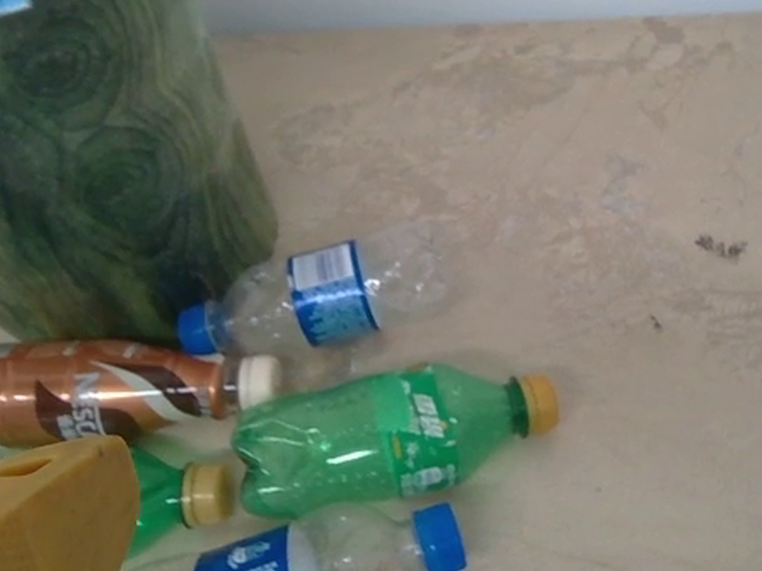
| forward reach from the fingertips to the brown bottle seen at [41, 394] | 0.201 metres |
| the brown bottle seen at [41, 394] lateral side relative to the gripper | left |
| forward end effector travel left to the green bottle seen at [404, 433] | 0.169 metres |
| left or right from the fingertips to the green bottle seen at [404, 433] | left |
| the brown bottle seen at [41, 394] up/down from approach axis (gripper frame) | 0.162 metres down |
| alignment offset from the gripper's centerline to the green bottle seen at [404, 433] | 0.030 metres left / 0.155 metres down |
